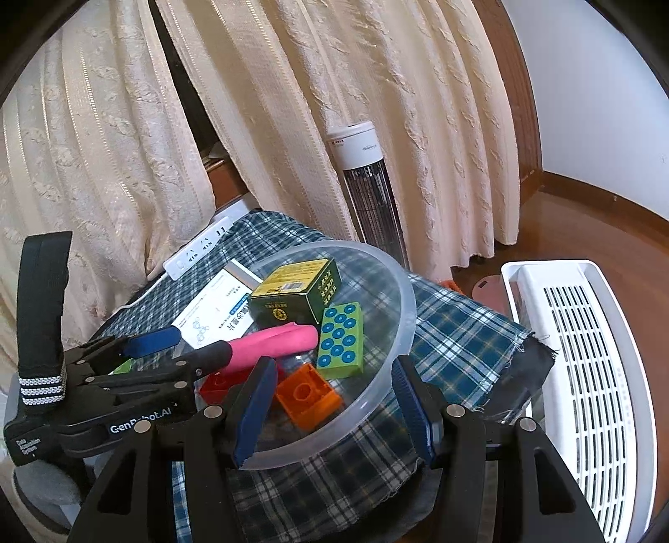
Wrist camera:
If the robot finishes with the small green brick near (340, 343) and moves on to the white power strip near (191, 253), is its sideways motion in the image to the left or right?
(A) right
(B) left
B
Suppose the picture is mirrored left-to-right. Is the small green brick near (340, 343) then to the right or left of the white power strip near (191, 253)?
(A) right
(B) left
B
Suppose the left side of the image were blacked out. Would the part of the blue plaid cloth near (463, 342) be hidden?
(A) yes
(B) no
B
